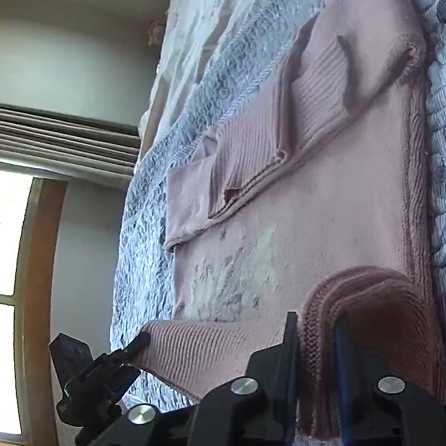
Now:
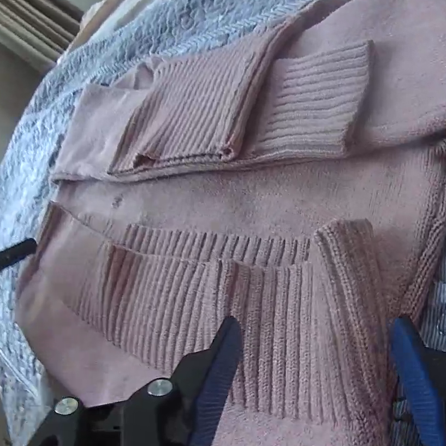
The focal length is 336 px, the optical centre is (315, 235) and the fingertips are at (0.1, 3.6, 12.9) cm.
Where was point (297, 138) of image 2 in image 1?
[320, 121]
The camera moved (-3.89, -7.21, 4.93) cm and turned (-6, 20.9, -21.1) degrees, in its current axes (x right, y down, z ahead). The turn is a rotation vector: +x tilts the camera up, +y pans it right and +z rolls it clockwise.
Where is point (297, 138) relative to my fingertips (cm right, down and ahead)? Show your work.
In image 1: (320, 121)
Lens distortion: small
Without the rotation = (320, 121) rotated by (6, -20.9, 21.1) degrees = (246, 62)
Parallax in y = 62 − 138 = -76 px
Pixels from centre = 62 − 235 = -173 px
Depth = (focal length × move down − pixels from centre × move ahead) ÷ parallax = (336 × (-7.21) − (-173) × 4.93) ÷ (-76) = (-2422.56 − (-852.89)) ÷ (-76) = -1569.67 ÷ (-76) = 20.7 cm
Right of the camera ≈ -1.2 cm
Down from the camera ≈ -6.2 cm
Offset = (right, down, depth) − fingertips = (-1.2, -6.2, 20.7) − (0.1, 3.6, 12.9) = (-1.3, -9.8, 7.8) cm
Would closing now pinch that exact spot? no
